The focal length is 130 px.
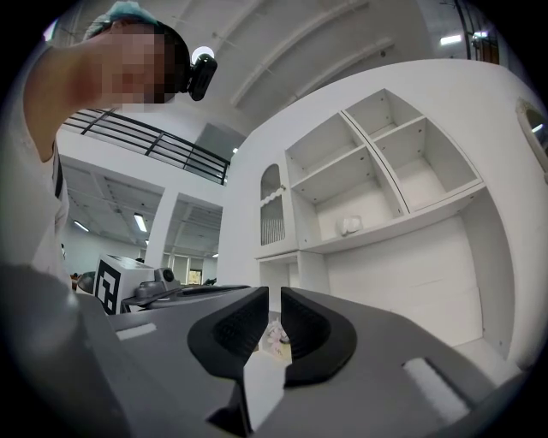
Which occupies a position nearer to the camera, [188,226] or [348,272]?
[348,272]

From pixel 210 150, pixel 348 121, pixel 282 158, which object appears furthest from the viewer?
pixel 210 150

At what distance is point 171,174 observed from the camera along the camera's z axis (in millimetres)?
1665

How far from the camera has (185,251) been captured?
494.0cm

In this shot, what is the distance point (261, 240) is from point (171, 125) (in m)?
3.489

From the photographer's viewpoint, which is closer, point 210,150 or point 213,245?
point 210,150

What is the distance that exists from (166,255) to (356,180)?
7.050 m

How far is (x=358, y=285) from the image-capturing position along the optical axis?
0.499m

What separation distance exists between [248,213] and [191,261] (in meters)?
5.903

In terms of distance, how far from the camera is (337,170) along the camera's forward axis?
53.3cm

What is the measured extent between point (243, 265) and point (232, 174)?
1772 millimetres

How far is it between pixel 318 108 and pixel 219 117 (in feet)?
9.607

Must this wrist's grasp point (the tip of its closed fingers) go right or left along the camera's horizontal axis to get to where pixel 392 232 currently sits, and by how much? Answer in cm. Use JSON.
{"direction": "right", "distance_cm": 43.4}

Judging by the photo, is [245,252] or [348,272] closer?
[348,272]

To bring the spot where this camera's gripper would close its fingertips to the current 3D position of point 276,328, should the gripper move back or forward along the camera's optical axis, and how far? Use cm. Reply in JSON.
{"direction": "forward", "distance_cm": 35.8}

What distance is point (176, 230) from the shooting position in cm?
325.2

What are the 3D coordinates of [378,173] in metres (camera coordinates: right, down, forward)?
(0.423, -0.189, 0.424)

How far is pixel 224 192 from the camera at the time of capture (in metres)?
2.280

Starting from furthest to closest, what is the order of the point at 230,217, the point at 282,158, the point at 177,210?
the point at 177,210 > the point at 230,217 > the point at 282,158

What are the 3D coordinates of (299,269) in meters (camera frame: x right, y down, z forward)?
(0.099, 0.200, 0.491)

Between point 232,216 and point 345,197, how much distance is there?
146.8 cm

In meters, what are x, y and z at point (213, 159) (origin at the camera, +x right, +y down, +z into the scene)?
(-1.350, -1.342, 2.574)

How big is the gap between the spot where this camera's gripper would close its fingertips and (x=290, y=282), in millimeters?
772

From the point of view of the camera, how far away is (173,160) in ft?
6.412

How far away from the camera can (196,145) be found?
230.6 centimetres

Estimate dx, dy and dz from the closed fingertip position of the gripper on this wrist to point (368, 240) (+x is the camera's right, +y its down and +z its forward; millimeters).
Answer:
(390, 33, 350)

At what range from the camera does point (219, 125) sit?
2.708 meters
